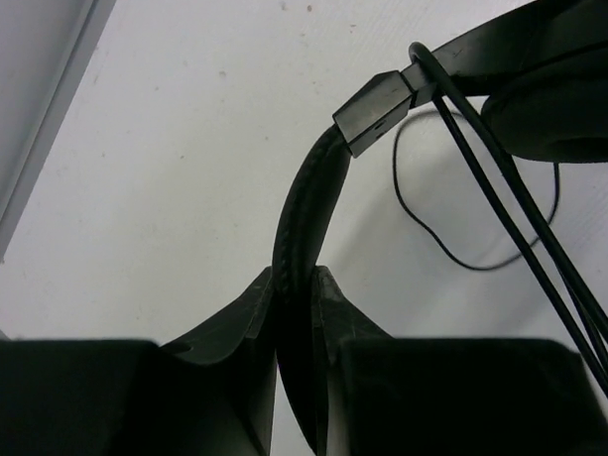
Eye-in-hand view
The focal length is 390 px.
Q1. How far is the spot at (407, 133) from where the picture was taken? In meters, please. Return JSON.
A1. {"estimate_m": 0.353}

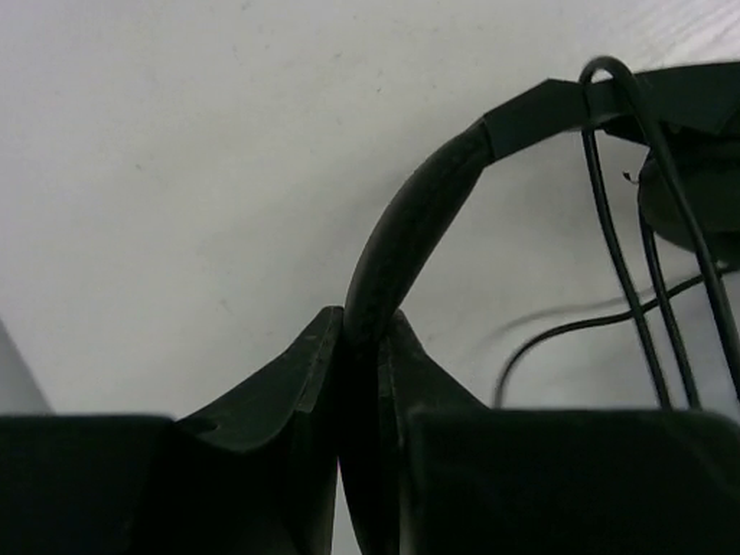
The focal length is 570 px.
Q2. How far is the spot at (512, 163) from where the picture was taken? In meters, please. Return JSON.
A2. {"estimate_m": 0.259}

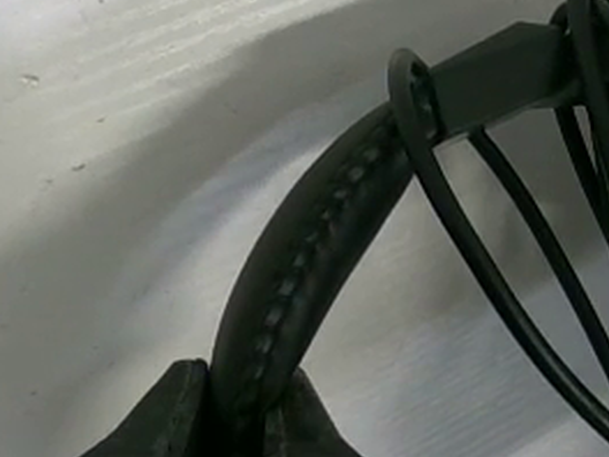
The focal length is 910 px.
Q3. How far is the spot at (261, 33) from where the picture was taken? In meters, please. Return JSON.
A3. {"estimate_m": 0.161}

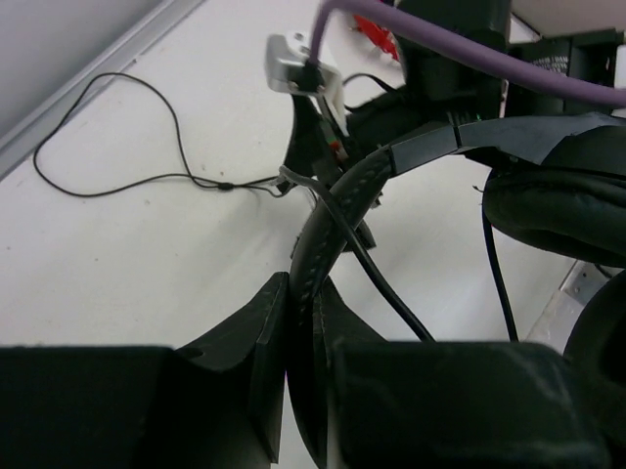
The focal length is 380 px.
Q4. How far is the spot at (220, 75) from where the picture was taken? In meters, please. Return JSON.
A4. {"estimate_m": 0.569}

